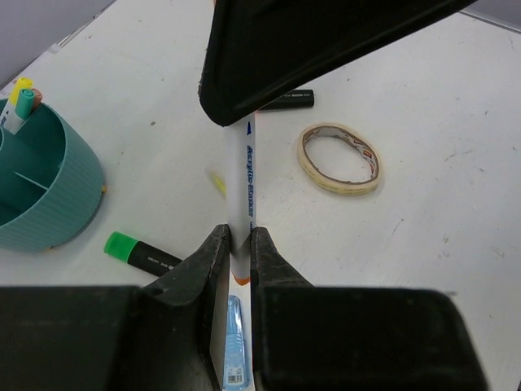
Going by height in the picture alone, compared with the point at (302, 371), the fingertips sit higher.
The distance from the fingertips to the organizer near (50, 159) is 301 millimetres.
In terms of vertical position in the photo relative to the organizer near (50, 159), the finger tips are further down.
